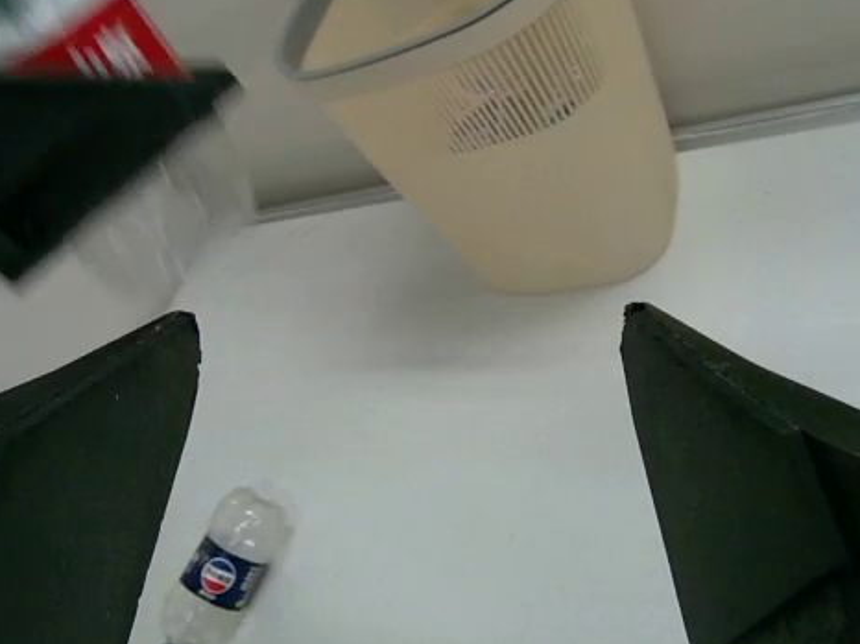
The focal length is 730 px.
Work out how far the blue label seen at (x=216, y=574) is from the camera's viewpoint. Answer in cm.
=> 58.6
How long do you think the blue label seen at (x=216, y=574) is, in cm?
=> 5.8
